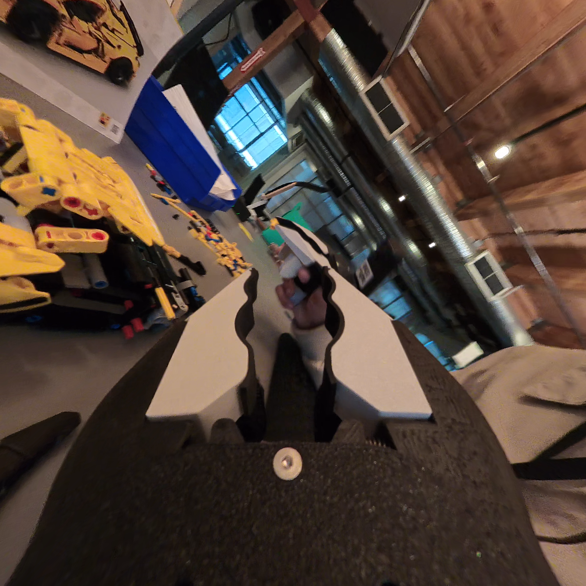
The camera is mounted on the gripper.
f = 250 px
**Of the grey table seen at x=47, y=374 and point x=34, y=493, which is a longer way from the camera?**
the grey table seen at x=47, y=374

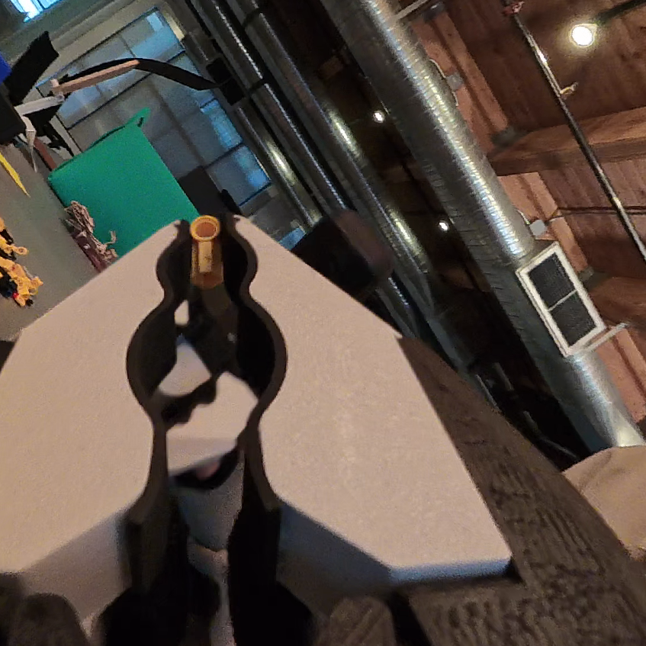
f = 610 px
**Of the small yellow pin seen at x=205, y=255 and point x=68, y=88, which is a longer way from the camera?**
point x=68, y=88

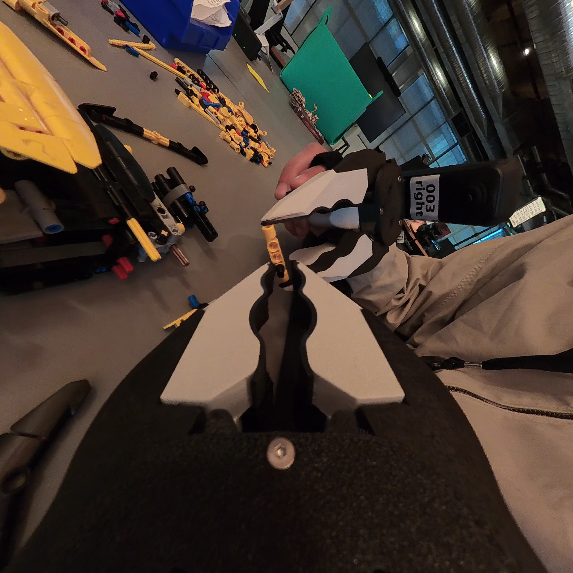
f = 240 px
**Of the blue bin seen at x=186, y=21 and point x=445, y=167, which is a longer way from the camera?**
the blue bin seen at x=186, y=21

